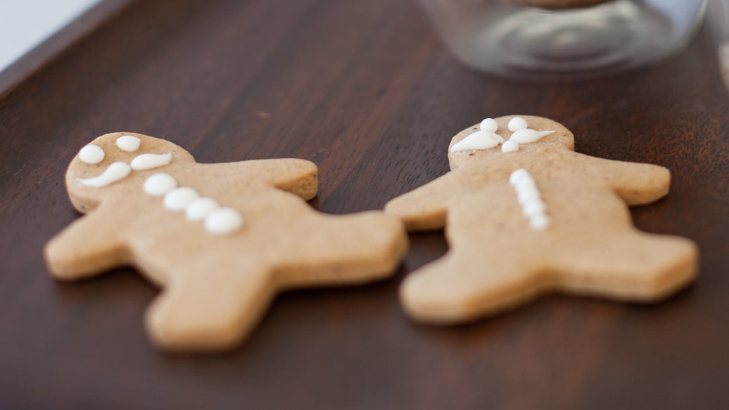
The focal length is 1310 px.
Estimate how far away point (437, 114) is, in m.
0.374
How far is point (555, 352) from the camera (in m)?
0.279
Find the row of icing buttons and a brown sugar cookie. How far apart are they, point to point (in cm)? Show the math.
Row of icing buttons: at (193, 205), depth ≈ 30.9 cm
Brown sugar cookie: at (211, 234), depth ≈ 30.1 cm
Offset across the image ≈ 0.9 cm
Depth offset = 30.9 − 30.1 = 0.8 cm
Total distance = √(offset across the image² + depth offset²) = √(0.9² + 0.8²) = 1.2 cm
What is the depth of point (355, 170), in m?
0.346
